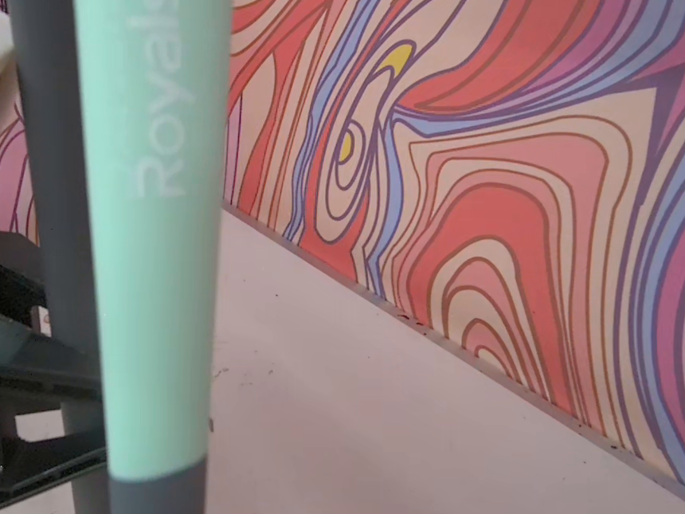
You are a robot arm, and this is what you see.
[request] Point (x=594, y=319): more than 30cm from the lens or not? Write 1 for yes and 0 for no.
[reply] 1
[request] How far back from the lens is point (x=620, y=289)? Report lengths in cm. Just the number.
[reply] 55.4
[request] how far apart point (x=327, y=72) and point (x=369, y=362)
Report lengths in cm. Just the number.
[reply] 31.2
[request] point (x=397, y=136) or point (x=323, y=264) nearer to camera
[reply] point (x=397, y=136)
